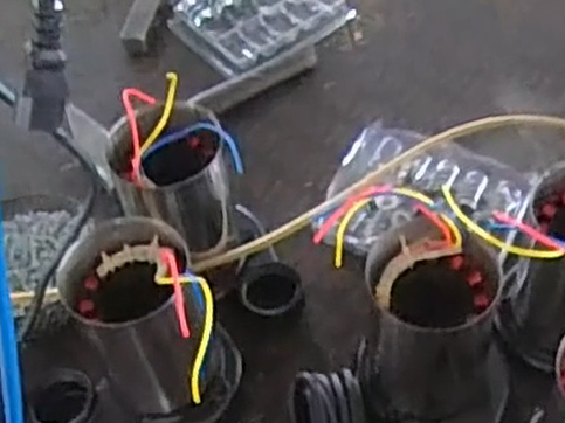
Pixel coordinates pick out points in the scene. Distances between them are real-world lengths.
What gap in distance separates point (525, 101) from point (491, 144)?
0.205 ft

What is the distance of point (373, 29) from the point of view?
99.6cm

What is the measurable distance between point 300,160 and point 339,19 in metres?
0.21

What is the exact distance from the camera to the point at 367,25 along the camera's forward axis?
1.00 metres

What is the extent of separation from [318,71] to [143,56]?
20.9cm

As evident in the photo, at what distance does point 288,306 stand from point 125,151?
189 millimetres

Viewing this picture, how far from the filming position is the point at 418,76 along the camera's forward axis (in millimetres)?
945

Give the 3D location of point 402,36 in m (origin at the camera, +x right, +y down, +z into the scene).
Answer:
(0.136, -0.197, 0.982)

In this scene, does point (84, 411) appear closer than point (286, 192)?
Yes

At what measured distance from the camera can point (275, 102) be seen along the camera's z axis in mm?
931

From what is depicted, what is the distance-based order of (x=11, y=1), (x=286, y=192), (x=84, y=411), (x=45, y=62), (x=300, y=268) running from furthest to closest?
(x=11, y=1) > (x=286, y=192) > (x=300, y=268) > (x=84, y=411) > (x=45, y=62)

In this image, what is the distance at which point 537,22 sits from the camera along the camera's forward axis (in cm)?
97.8

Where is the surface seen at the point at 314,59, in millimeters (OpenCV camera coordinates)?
(35, -168, 964)

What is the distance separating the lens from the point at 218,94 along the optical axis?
92.3cm

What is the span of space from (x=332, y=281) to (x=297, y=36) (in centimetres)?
32.8

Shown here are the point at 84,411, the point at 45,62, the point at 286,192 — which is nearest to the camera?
the point at 45,62

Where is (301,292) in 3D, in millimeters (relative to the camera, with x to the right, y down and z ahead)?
(16, 70, 754)

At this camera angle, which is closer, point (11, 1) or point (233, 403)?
point (233, 403)

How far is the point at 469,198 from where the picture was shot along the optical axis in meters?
0.82

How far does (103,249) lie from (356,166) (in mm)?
285

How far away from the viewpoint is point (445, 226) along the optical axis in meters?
0.61

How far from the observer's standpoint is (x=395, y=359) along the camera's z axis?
2.080ft

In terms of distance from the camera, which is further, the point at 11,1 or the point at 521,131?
the point at 11,1
